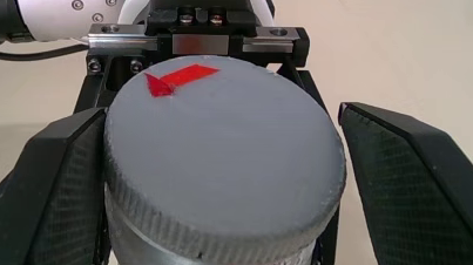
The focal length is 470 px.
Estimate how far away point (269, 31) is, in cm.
16.1
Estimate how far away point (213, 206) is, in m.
0.078
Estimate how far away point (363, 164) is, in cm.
9.2
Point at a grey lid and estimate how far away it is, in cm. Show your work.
Location: (225, 167)
Edge pixels: (107, 161), (344, 161)
Apparent span = 344 - 107 = 237 px
Physical span ~ 4.5 cm
Distance = focal length * physical span / apparent span = 470 * 4.5 / 237 = 8.9 cm
